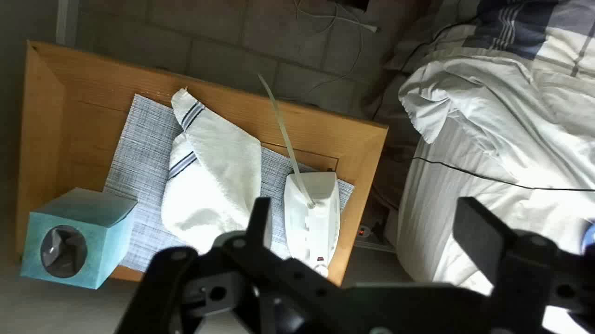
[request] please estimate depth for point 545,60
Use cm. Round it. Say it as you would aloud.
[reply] Seventy centimetres
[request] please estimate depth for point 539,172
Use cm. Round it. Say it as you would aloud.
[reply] Sixty-nine centimetres
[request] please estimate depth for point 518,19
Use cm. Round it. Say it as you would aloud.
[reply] Seventy-two centimetres
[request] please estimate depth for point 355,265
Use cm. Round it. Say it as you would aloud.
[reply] Ninety-nine centimetres
